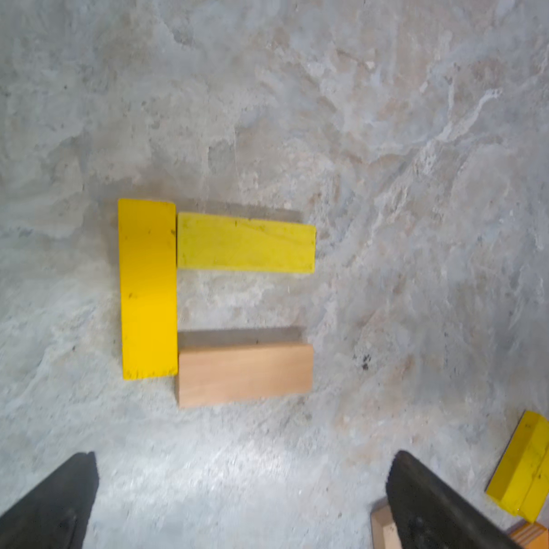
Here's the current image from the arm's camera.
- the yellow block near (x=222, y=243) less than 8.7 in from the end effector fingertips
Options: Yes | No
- Yes
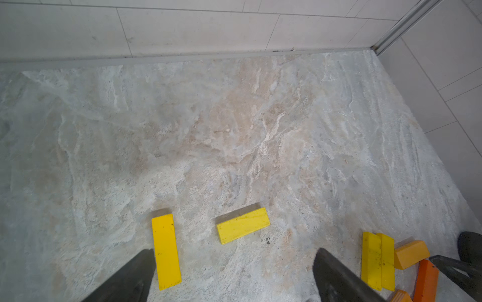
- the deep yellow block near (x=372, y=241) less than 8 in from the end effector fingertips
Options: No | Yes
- No
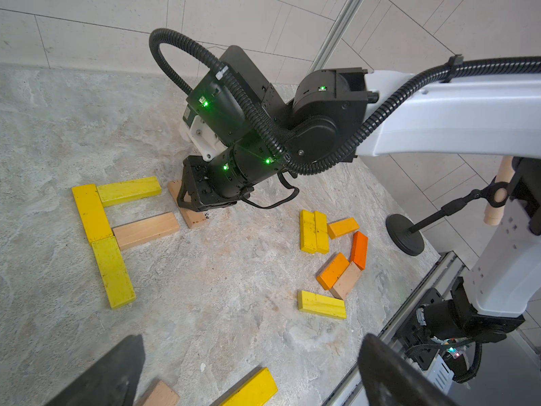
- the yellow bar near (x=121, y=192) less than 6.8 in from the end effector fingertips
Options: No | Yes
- No
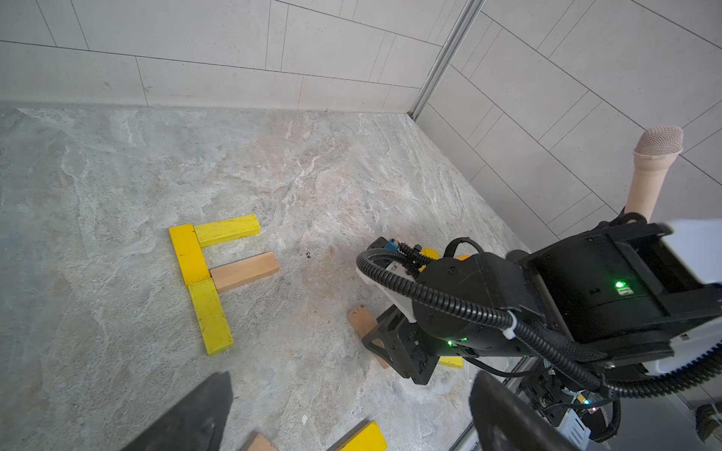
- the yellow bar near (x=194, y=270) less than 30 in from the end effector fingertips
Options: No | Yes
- Yes
